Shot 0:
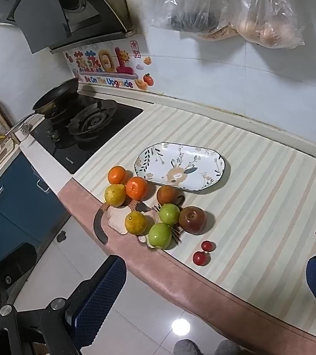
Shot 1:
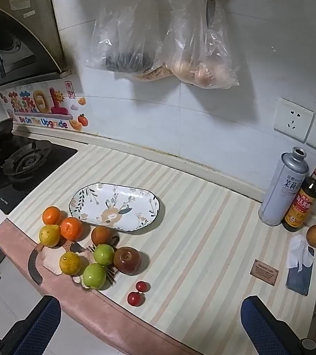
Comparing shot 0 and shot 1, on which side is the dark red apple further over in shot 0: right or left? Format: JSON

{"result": "right"}

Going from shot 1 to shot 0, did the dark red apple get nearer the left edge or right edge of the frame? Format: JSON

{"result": "right edge"}

